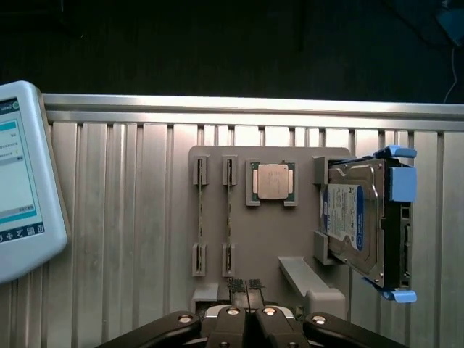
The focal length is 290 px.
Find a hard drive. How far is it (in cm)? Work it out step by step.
Location: (365, 204)
Edges: (363, 275), (370, 158)
Apparent size = sqrt((370 - 363)^2 + (275 - 158)^2) = 117 px
Real size: about 10.2 cm
Depth = focal length * real size / apparent size = 290 * 10.2 / 117 = 25.3 cm
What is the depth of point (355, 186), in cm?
26.3
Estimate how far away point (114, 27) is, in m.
1.224
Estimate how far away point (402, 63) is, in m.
1.234
